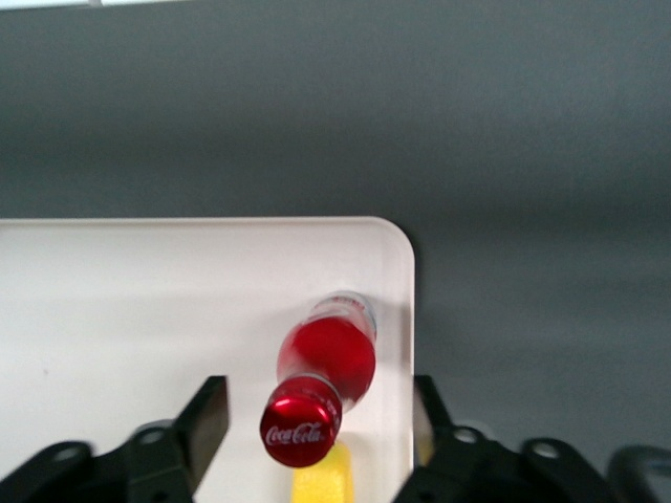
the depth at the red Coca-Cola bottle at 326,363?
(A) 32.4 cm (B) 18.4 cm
B

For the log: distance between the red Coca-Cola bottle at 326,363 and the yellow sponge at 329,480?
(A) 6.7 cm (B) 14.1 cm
B

